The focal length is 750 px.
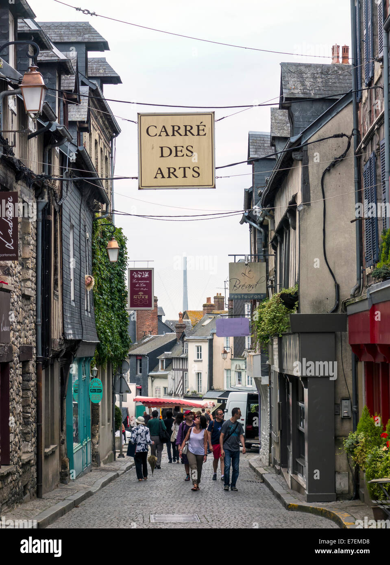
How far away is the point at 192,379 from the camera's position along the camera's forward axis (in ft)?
207

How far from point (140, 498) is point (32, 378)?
317 cm

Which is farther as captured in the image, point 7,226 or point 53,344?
point 53,344

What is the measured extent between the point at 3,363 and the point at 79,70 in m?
12.6

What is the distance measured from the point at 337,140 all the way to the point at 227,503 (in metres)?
6.95

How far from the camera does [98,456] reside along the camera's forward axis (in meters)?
22.0

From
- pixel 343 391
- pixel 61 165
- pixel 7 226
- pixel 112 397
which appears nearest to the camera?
pixel 7 226

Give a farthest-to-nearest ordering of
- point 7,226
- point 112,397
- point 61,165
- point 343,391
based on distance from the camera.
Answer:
point 112,397 > point 61,165 > point 343,391 > point 7,226

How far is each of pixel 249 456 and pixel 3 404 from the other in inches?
692

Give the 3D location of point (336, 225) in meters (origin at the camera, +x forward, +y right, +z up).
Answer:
(13.95, 2.63, 1.06)

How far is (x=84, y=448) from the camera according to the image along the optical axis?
20062 mm

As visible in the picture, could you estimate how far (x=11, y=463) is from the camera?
11875mm

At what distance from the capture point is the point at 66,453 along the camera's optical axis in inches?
678

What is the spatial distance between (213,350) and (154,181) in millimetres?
49844

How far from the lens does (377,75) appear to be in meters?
11.7

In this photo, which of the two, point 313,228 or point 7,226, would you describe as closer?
point 7,226

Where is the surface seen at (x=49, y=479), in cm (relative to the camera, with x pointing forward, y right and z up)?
(1503, -291, -393)

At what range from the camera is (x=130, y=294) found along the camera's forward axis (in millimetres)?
25078

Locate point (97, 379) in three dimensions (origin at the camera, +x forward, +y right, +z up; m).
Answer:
(19.95, -2.58, -2.57)

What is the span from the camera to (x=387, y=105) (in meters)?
10.7

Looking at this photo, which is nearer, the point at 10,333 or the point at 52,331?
the point at 10,333

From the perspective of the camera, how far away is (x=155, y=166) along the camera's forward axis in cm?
1135

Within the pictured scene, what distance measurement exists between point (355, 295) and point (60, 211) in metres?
6.93
